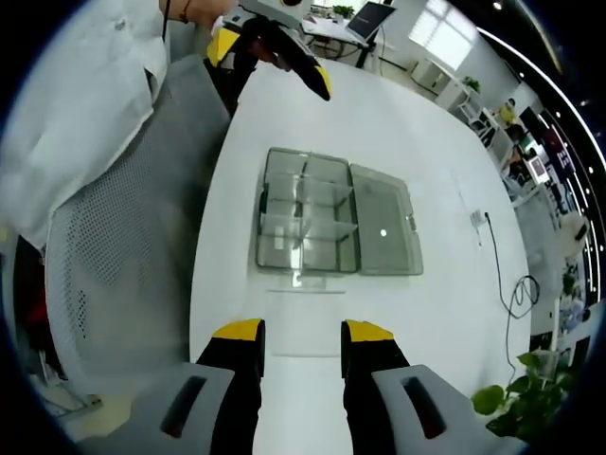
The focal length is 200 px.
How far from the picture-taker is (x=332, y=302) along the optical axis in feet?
0.804

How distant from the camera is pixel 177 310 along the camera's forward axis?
19.4cm

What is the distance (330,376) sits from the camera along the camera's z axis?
206mm

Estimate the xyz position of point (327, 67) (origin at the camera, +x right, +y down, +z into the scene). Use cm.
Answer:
(8.1, -56.8, 52.0)

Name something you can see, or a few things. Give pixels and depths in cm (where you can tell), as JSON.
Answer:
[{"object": "thin clear strip", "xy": [306, 291]}, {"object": "white table", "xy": [379, 123], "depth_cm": 42.9}, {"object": "grey mesh chair", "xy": [123, 246]}, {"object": "box", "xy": [259, 227], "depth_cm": 21.1}]

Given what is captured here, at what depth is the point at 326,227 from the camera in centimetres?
24.2

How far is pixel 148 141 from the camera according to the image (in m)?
0.169

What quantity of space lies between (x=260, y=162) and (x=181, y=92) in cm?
17.8

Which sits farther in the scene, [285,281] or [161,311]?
[285,281]

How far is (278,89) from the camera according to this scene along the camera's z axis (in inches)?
15.67

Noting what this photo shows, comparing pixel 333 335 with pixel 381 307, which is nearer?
pixel 333 335

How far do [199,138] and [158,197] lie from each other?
127mm

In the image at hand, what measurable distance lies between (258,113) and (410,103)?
586 millimetres

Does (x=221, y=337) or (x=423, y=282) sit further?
(x=423, y=282)

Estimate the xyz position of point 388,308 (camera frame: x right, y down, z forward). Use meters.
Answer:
(0.123, 0.112, 0.258)

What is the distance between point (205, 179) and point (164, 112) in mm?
131

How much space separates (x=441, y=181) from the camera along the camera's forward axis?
1.334 feet

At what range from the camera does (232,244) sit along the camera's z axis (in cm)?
24.4
